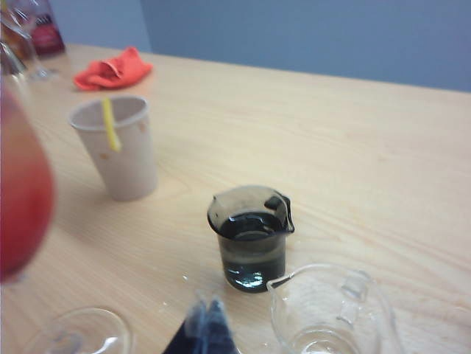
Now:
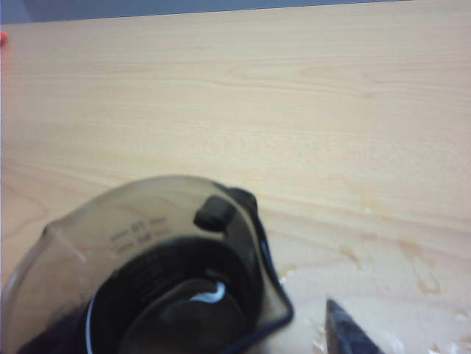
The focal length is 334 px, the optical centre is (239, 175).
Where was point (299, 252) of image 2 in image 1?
[313, 232]
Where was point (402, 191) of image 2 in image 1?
[376, 216]
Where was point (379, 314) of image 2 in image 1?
[341, 262]
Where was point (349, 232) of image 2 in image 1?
[341, 229]
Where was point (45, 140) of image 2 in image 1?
[186, 150]
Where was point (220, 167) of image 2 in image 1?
[283, 184]
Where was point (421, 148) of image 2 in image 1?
[397, 196]
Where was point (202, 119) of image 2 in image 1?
[277, 154]
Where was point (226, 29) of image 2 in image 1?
[304, 90]
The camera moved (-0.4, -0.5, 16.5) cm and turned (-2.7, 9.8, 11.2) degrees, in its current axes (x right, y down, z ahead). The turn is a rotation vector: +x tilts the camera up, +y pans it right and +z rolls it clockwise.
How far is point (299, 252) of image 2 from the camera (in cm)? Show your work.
In image 1: (313, 232)
Lens distortion: small
Without the rotation = (313, 232) rotated by (2.7, -9.8, -11.2) degrees = (263, 205)
Shift in y = 205 - 252 = -47 px
Pixels from centre = 205 - 175 = 30 px
Depth = (focal length * move down - pixels from centre * move ahead) / shift = (334 * (-0.5) - 30 * 16.5) / (-47) = (-167 - 495) / (-47) = -662 / (-47) = 14.1 cm
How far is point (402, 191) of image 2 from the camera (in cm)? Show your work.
In image 1: (376, 216)
Lens distortion: small
Without the rotation = (376, 216) rotated by (2.7, -9.8, -11.2) degrees = (317, 178)
Shift in x = 317 - 402 = -85 px
Pixels from centre = 317 - 239 = 78 px
Depth = (focal length * move right - pixels from centre * move ahead) / shift = (334 * (-0.4) - 78 * 16.5) / (-85) = (-133.6 - 1287) / (-85) = -1420.6 / (-85) = 16.7 cm
